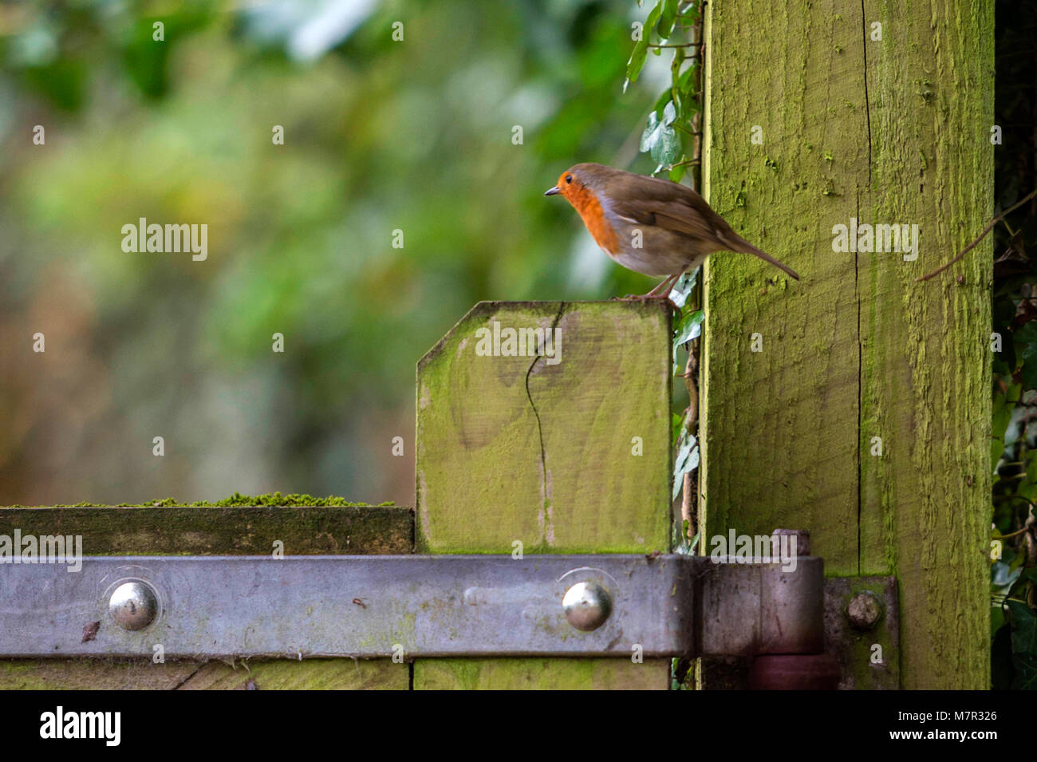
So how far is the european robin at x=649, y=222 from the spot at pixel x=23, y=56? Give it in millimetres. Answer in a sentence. The segment joining the european robin at x=649, y=222 and the spot at pixel x=23, y=56 has a length of 578mm.
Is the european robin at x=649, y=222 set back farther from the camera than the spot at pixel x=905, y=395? yep
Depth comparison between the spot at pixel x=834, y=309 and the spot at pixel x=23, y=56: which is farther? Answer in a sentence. Of the pair the spot at pixel x=834, y=309 and the spot at pixel x=23, y=56, the one farther out is the spot at pixel x=23, y=56.
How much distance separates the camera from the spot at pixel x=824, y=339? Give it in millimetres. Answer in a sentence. The distance between the lens and the spot at pixel x=824, y=339 is 710mm.
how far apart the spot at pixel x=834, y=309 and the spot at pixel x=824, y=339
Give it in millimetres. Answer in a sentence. The Euclidean distance from the spot at pixel x=834, y=309 to the spot at pixel x=824, y=339 measures 14mm.
